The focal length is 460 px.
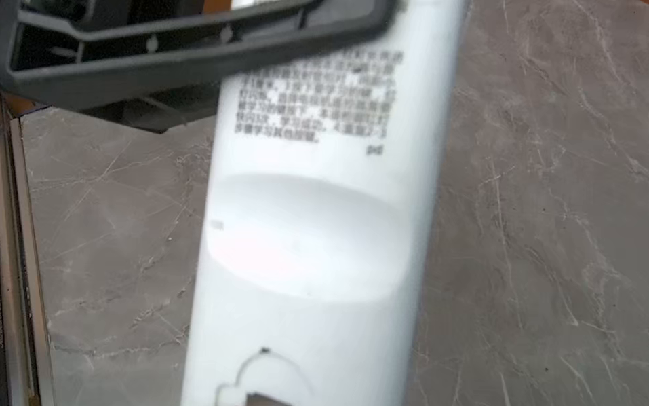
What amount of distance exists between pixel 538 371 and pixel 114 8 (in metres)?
0.328

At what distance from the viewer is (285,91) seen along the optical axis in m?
0.094

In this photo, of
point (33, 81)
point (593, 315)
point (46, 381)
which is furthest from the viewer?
point (593, 315)

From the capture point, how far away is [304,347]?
0.093 metres

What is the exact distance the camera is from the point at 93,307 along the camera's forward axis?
338mm

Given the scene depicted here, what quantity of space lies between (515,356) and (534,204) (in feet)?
0.424

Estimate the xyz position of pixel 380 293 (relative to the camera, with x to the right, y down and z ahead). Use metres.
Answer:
(0.010, 0.016, 0.092)

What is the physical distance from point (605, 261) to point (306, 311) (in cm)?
35.5

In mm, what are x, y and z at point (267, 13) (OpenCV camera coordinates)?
(-12, -35, 89)

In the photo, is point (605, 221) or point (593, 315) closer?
point (593, 315)

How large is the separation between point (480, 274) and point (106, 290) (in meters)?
0.290

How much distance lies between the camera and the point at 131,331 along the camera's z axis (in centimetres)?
32.8

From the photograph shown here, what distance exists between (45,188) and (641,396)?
0.486 meters

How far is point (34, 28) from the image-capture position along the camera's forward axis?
85mm

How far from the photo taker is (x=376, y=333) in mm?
91

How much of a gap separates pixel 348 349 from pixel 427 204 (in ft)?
0.099

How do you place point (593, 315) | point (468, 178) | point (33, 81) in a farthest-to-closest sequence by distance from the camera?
point (468, 178), point (593, 315), point (33, 81)

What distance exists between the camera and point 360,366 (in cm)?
9.1

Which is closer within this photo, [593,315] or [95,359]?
[95,359]

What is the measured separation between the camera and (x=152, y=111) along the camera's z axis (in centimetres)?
12.9

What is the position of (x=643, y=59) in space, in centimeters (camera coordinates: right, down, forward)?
(31.5, -13.8, 52.7)

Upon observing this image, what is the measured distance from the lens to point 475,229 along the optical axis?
0.394 metres

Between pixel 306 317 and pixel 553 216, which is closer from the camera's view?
pixel 306 317
